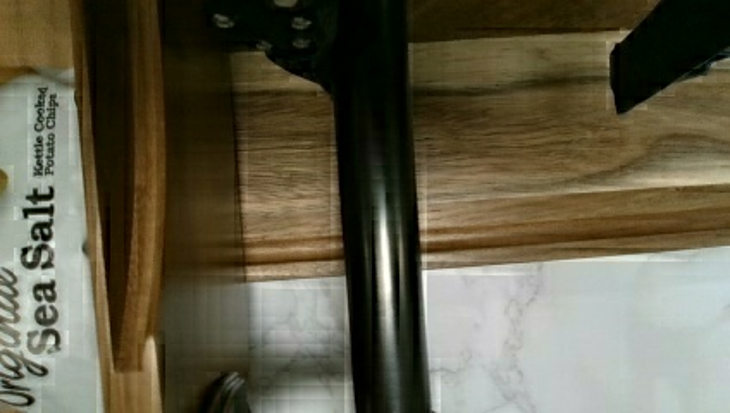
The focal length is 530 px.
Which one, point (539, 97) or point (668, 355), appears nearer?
point (539, 97)

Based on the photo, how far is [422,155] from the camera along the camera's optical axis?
0.210 meters

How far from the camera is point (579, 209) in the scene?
215mm

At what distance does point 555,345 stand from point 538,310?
1.7cm

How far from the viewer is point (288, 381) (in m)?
0.225

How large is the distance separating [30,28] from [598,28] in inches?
8.48

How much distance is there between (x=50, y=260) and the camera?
14.4cm

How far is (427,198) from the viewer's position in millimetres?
211

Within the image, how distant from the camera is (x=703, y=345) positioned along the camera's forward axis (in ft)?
0.767

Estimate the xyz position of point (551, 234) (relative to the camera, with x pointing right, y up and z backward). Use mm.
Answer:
(72, -14, -215)

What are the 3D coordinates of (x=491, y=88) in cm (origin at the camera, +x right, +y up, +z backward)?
(4.7, 4.4, -21.0)

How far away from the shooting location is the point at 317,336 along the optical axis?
0.736 feet

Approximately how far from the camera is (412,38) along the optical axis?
208 mm

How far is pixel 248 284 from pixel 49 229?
0.087m

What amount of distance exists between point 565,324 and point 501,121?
0.093 m

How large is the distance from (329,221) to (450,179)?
51 mm

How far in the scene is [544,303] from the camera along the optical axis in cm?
22.9

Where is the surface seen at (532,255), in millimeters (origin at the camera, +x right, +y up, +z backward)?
(65, -22, -216)

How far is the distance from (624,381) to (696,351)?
0.035m

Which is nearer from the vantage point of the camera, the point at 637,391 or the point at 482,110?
the point at 482,110

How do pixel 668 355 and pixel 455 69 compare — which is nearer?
pixel 455 69
